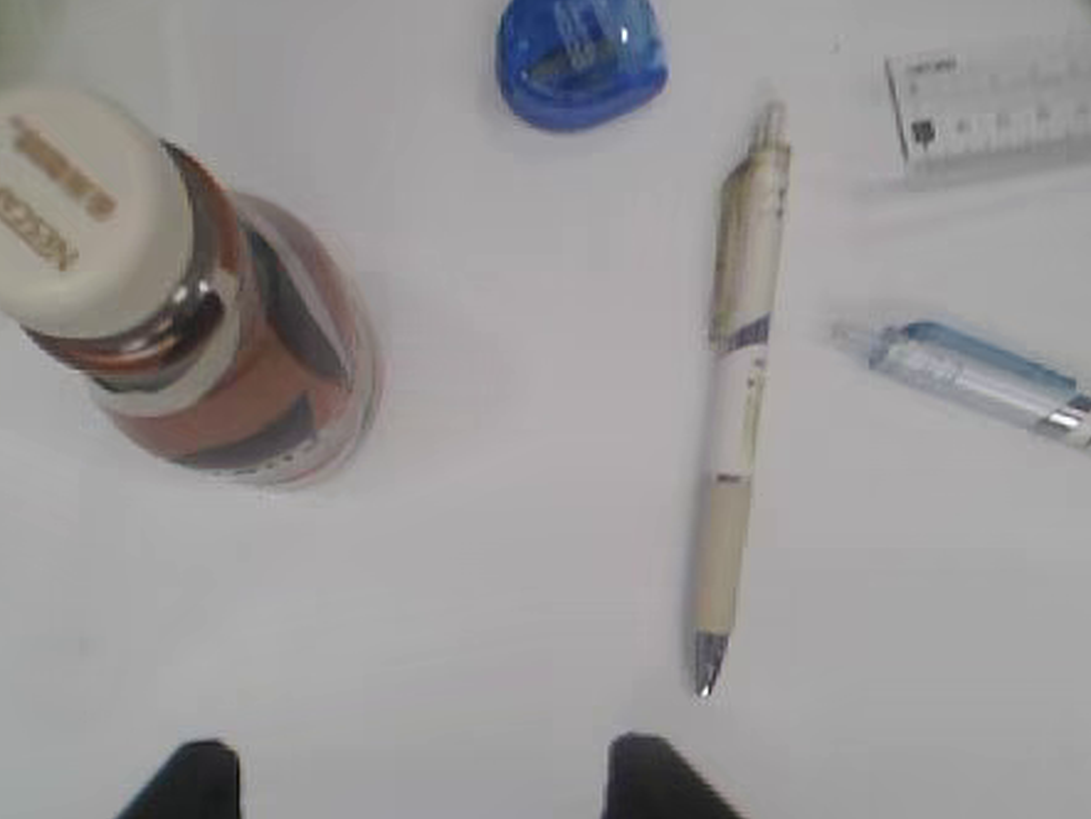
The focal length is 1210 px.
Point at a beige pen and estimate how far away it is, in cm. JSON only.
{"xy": [759, 183], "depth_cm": 30.0}
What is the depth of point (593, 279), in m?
0.312
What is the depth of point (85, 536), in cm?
32.2
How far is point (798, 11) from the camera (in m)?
0.309
